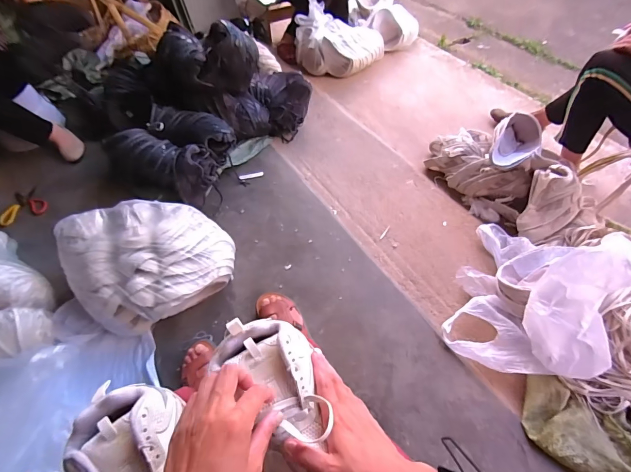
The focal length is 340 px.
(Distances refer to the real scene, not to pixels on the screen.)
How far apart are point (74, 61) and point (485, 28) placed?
212.4cm

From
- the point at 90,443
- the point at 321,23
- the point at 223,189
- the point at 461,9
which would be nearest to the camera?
the point at 90,443

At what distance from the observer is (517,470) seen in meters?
0.73

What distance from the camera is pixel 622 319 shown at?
76.1 centimetres

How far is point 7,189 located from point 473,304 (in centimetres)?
164.7

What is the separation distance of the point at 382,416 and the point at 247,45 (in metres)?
1.19

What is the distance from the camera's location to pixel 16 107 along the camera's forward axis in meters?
1.23

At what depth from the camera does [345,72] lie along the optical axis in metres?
1.59

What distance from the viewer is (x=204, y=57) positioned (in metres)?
1.12

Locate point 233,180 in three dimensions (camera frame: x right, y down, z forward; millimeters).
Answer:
(-297, -206, 1241)

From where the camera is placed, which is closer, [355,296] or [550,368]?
[550,368]

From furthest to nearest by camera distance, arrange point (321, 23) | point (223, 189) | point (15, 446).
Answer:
point (321, 23)
point (223, 189)
point (15, 446)

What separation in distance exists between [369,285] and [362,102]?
946 millimetres

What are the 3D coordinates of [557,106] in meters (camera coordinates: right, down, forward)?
(0.864, -0.463, 1.184)

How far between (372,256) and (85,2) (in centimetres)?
191.8

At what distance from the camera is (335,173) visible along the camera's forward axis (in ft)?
4.18

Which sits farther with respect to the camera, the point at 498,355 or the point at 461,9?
the point at 461,9

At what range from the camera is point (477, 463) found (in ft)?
2.48

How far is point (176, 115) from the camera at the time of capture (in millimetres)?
1201

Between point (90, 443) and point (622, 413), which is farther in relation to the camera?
point (622, 413)

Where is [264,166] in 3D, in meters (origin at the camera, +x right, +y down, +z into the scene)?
(-0.189, -0.262, 1.281)

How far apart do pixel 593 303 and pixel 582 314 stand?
0.04 m

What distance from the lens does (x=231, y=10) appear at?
1.81 m
